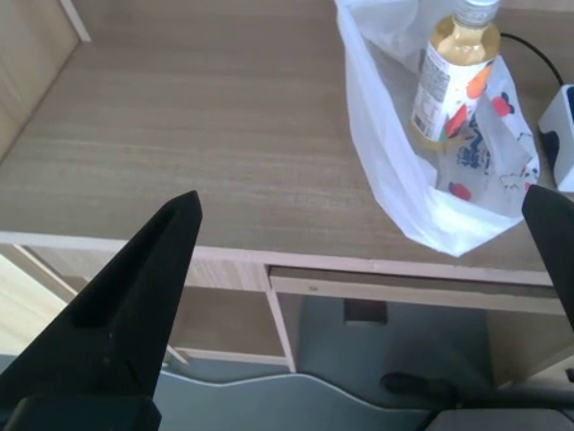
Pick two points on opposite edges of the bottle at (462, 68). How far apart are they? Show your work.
Real span: about 6.6 cm
Edges: (425, 55), (487, 77)
Span in pixels = sqrt((487 - 425)^2 + (77 - 55)^2) = 66 px
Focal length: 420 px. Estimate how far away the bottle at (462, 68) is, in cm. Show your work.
Depth = focal length * real span / span in pixels = 420 * 6.6 / 66 = 42.0 cm
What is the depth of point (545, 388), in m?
0.90
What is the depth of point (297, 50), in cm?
60.2
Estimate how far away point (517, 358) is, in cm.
89.5
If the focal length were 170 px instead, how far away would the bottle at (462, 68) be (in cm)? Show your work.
Depth = focal length * real span / span in pixels = 170 * 6.6 / 66 = 17.0 cm
